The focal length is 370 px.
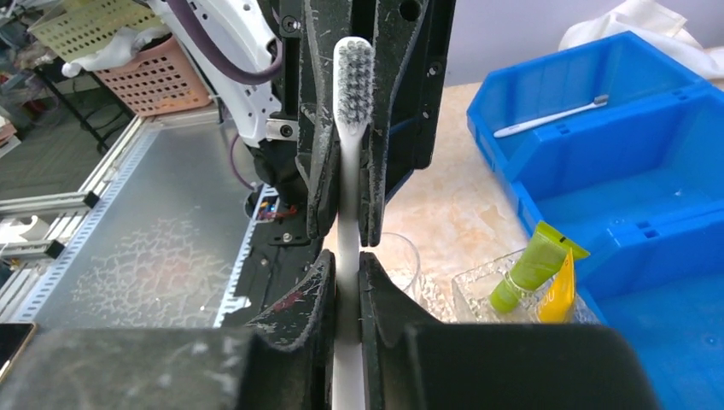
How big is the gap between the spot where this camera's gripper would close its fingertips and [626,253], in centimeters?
30.5

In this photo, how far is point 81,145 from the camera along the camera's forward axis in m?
2.59

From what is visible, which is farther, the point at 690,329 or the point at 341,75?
the point at 690,329

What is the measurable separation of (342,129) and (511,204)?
1.476 ft

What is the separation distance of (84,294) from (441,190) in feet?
1.95

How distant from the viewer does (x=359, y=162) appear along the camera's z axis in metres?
0.10

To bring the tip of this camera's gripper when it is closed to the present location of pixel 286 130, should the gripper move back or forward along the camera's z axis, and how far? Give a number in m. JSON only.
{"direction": "forward", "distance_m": 0.032}

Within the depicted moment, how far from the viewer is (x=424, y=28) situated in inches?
5.57

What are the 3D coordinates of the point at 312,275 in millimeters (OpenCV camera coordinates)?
(-15, 21, 114)

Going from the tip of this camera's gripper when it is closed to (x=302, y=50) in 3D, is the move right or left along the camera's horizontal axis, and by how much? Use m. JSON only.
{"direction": "left", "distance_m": 0.020}

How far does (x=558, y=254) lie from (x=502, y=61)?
20.85 inches

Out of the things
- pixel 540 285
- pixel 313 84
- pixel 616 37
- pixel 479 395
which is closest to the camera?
pixel 479 395

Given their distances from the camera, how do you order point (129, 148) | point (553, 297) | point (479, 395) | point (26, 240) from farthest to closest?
point (129, 148)
point (26, 240)
point (553, 297)
point (479, 395)

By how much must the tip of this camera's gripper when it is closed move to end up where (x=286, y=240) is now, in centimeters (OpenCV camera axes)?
(-11.1, 2.9, 41.0)

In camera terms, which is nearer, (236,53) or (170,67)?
(236,53)

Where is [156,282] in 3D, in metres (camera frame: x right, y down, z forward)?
(-0.322, 0.117, 0.573)

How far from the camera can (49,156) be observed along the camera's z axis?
2.61 meters

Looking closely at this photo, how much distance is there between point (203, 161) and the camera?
0.75 meters

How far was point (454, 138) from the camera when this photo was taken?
2.048 ft

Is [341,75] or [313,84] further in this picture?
[313,84]

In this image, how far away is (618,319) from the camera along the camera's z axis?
1.265 ft

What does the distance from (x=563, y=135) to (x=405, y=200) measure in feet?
0.76

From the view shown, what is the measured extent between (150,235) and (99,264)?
0.314 ft

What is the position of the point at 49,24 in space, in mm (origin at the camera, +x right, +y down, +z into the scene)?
(-630, -368, 735)

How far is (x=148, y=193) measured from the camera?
0.73 metres

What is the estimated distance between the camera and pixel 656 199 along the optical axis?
18.17 inches

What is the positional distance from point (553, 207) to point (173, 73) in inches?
31.57
